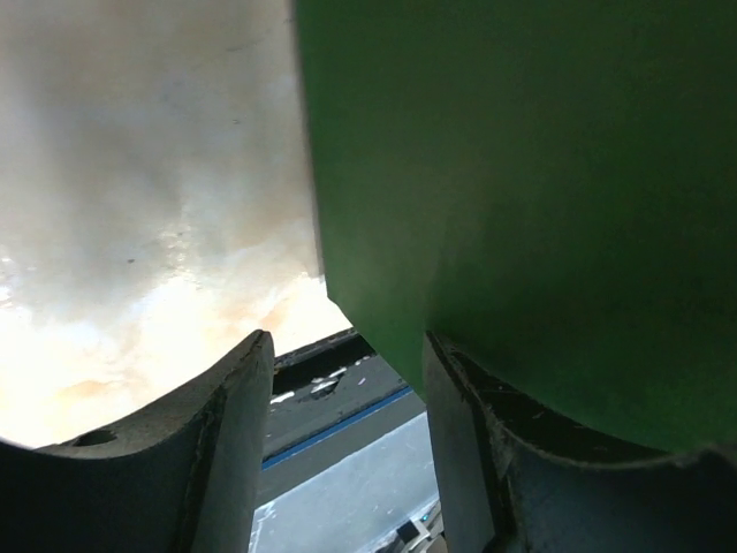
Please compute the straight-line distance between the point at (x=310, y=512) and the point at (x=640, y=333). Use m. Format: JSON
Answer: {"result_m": 0.374}
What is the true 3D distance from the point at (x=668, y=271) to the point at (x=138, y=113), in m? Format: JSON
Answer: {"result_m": 0.114}
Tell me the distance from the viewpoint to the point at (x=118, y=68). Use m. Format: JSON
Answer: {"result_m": 0.106}
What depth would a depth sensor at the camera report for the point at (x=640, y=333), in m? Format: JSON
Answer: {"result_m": 0.087}
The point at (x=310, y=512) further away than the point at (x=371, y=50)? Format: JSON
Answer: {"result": true}
